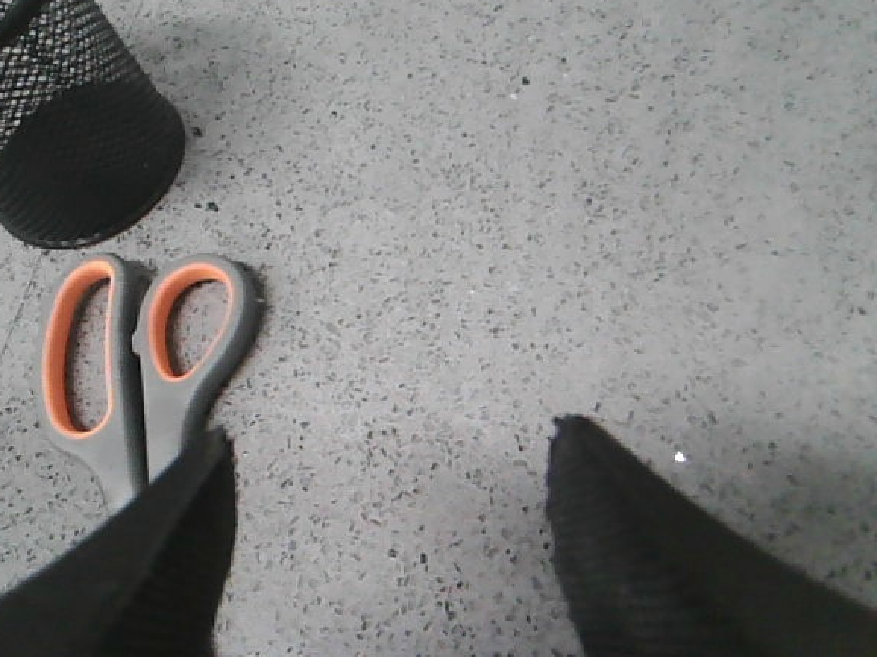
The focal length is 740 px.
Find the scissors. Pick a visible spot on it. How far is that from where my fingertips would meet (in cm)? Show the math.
Where the fingertips would meet: at (401, 479), depth ≈ 11.7 cm
Scissors: at (157, 410), depth ≈ 23.8 cm
Forward = object depth - fingertip depth = 23.8 - 11.7 = 12.1 cm
Right of the fingertips ≈ -7.7 cm
Down from the fingertips ≈ 1.1 cm
Total distance = √(forward² + right² + down²) = √(12.1² + (-7.7)² + 1.1²) = 14.4 cm
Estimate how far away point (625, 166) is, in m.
0.26
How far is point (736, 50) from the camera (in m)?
0.27
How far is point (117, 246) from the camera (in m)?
0.28
